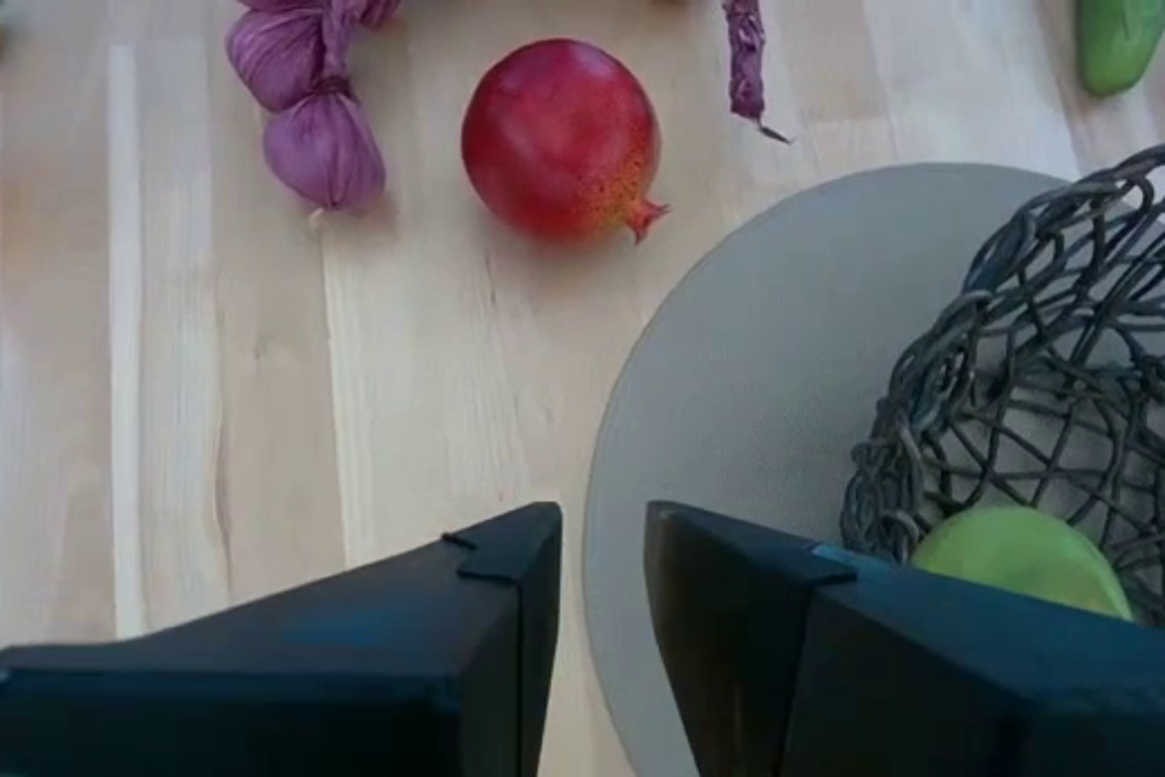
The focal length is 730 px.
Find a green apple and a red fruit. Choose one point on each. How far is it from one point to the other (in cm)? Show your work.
Green apple: pixel (1013, 549), depth ≈ 25.0 cm
Red fruit: pixel (561, 122), depth ≈ 27.1 cm
Offset in the image plane ≈ 22.2 cm
Depth offset = 27.1 - 25.0 = 2.1 cm
Total distance = sqrt(offset in the image plane^2 + depth offset^2) = sqrt(22.2^2 + 2.1^2) = 22.3 cm
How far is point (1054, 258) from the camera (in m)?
0.29
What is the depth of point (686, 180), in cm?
34.9
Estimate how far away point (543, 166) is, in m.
0.27
